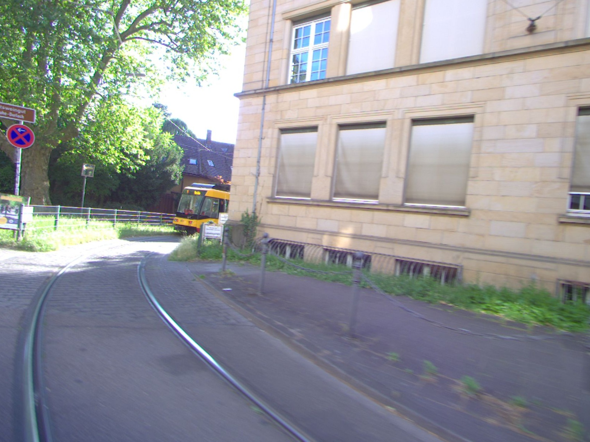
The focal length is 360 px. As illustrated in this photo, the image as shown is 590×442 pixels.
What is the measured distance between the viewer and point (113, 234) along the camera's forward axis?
15.6 meters

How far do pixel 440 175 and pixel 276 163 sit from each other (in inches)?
240

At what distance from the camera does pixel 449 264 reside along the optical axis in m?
9.75

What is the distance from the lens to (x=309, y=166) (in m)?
13.1

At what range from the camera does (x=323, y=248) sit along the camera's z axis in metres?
12.2

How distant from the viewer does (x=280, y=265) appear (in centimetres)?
1003

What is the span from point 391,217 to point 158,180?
69.8 feet

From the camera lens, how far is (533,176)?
28.8 feet

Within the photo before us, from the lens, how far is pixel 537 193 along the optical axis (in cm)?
871

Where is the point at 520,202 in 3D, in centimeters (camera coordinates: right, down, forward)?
(570, -46, 892)

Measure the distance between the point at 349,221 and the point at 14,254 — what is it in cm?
877

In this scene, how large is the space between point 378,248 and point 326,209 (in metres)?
2.29

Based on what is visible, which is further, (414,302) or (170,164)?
(170,164)

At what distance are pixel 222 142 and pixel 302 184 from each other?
30287mm

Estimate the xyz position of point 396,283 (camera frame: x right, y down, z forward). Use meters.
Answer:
(2.29, 1.35, 8.07)

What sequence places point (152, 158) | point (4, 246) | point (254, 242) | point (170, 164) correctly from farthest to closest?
point (170, 164) > point (152, 158) > point (254, 242) > point (4, 246)

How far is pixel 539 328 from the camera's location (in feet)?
18.8

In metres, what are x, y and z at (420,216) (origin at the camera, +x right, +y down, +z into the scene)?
(3.65, -0.14, 10.39)

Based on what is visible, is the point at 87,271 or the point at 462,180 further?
the point at 462,180

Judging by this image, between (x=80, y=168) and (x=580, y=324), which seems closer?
(x=580, y=324)

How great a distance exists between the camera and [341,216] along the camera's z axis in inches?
470

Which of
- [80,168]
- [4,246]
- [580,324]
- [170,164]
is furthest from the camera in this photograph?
[170,164]

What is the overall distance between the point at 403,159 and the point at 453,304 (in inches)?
203
